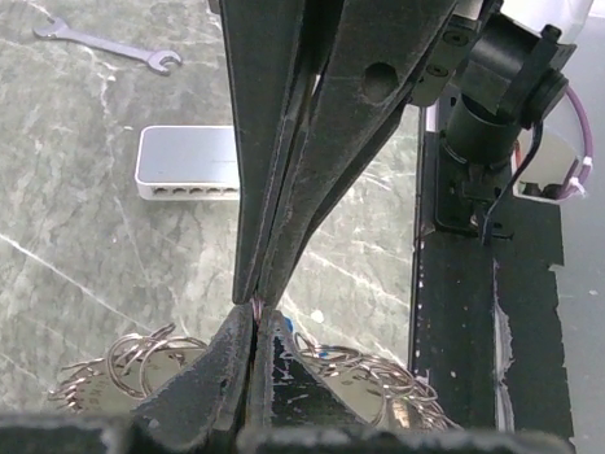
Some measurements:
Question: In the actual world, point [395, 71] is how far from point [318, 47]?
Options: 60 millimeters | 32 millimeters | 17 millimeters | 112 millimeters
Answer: 17 millimeters

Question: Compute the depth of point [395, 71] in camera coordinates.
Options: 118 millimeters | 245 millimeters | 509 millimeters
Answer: 118 millimeters

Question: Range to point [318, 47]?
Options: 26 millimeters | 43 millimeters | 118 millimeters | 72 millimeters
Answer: 118 millimeters

